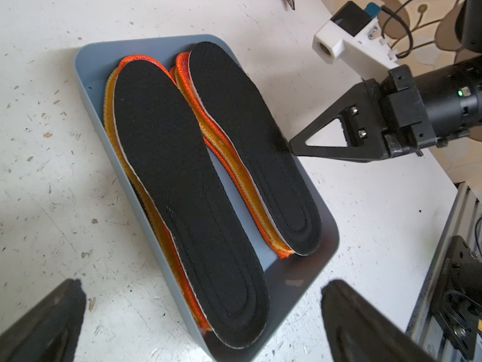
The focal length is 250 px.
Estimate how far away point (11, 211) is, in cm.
18.0
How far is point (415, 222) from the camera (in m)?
0.411
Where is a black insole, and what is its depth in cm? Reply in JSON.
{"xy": [157, 125], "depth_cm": 22.2}
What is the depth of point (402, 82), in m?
0.210
